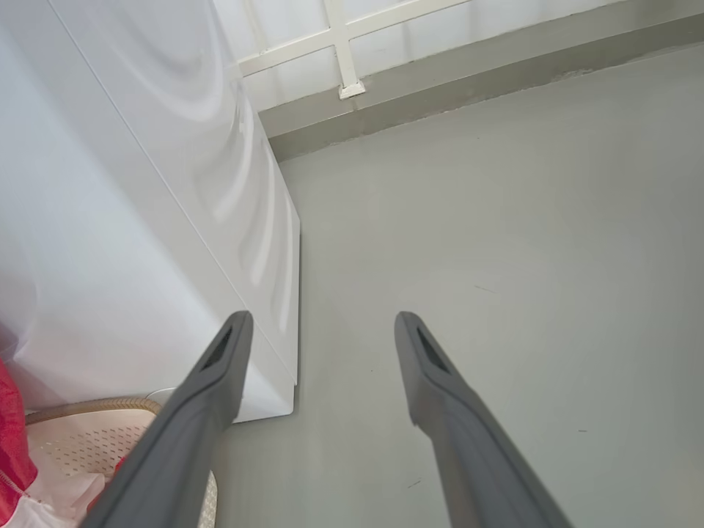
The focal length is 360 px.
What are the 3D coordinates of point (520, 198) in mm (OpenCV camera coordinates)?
(281, -111, 640)

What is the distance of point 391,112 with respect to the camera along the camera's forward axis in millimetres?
935

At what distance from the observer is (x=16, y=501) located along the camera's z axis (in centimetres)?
31.7

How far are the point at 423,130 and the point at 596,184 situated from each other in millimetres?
402

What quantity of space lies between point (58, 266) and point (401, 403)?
0.375 meters

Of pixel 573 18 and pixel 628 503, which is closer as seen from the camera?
pixel 628 503

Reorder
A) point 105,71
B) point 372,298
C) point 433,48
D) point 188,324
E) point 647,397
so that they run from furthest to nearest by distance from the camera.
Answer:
point 433,48 > point 372,298 > point 647,397 > point 188,324 > point 105,71

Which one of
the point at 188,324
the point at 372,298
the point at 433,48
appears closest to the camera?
the point at 188,324

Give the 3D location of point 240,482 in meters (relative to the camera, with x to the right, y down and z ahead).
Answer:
(-0.131, 0.257, 0.410)

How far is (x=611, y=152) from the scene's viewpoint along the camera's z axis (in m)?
0.664

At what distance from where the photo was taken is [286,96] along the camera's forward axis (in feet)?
3.353

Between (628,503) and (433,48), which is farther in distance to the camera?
(433,48)

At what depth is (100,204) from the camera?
0.210 meters

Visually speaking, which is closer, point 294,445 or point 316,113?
point 294,445

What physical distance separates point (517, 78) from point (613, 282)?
64.4 centimetres

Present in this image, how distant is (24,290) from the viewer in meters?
0.266

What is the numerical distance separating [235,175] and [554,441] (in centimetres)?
44.3

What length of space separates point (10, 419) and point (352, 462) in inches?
13.92

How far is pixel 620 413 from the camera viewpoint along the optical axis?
0.381m

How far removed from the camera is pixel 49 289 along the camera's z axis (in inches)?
10.00

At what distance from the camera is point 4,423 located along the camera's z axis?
30.7cm

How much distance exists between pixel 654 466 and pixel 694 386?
9.9 centimetres

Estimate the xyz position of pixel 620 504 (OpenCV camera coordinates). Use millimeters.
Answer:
(233, 210, 329)
